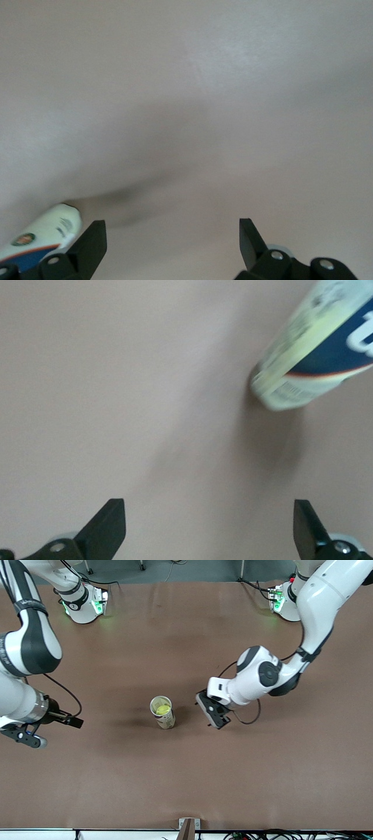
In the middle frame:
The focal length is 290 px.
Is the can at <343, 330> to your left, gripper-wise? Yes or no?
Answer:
no
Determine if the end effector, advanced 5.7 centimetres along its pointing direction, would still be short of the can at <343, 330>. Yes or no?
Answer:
no
